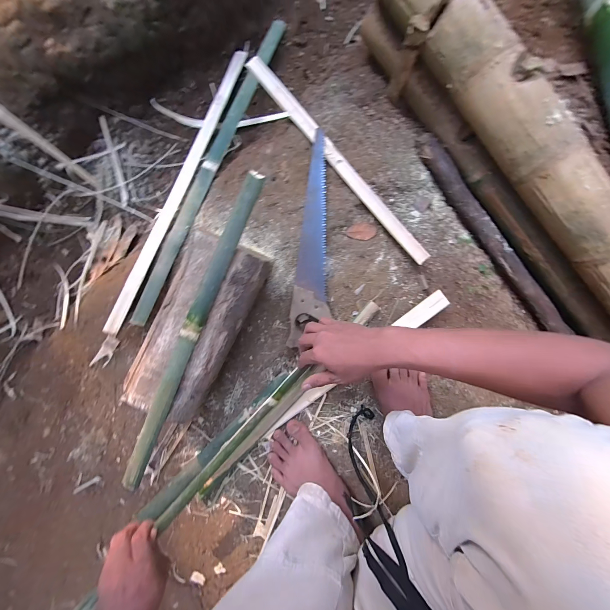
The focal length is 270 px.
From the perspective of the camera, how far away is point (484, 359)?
29.3 cm

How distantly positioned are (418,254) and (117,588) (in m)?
0.66

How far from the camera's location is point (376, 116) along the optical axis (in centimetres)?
50.6

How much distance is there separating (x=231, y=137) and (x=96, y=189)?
326 millimetres

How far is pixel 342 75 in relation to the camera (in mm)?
513

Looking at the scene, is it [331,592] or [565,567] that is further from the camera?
[331,592]

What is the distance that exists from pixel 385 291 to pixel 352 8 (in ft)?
2.16

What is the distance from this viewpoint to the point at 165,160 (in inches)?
23.56

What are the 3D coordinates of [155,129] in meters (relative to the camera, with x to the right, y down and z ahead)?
(-0.333, -0.392, 0.596)

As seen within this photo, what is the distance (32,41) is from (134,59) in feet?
0.51

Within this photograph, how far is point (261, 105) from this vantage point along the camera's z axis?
604 mm

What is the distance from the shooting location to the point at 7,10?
45.0 cm

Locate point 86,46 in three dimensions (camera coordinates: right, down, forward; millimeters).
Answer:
(-398, -470, 487)

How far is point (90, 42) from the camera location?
1.598ft

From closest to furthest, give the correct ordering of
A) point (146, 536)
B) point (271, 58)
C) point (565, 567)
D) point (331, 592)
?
point (565, 567)
point (331, 592)
point (146, 536)
point (271, 58)

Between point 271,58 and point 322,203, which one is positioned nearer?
point 322,203

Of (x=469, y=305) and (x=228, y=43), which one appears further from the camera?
(x=228, y=43)

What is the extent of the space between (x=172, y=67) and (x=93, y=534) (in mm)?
955

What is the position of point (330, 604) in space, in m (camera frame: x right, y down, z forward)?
(0.024, 0.281, 0.251)

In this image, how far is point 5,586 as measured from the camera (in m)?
0.54

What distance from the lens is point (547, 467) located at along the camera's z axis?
13.8 centimetres

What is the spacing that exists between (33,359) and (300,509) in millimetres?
597

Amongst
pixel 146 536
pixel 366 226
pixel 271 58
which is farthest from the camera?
pixel 271 58
